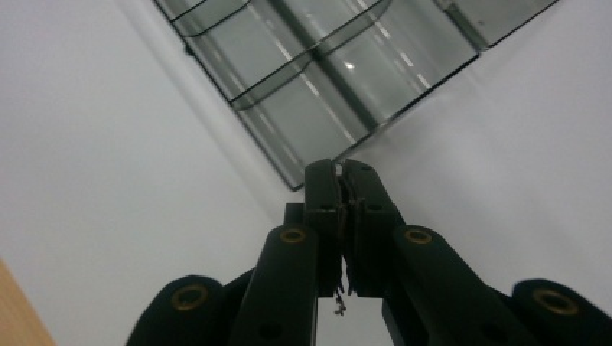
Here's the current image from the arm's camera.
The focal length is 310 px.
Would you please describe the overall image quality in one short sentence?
The image is rather dim and slightly soft, with muted colours.
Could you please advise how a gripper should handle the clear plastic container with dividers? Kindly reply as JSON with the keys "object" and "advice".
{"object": "clear plastic container with dividers", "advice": "Approach slowly, grip an edge gently, and avoid squeezing hard, as rigid clear plastic may crack."}
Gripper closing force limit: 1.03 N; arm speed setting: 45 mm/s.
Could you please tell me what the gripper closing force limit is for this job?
It is 1.03 N.
Camera distance of the point at (591,88)? Tell me briefly.
21.3 centimeters.
What's the distance to the box at pixel (325,65) from the camera position? Tell me briefly.
20.2 centimeters, roughly.
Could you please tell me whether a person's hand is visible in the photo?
No, there is no person's hand visible in the photo.
What's the camera depth reading for the point at (95,291)? Answer in a sentence.
The depth is 18.5 centimeters.
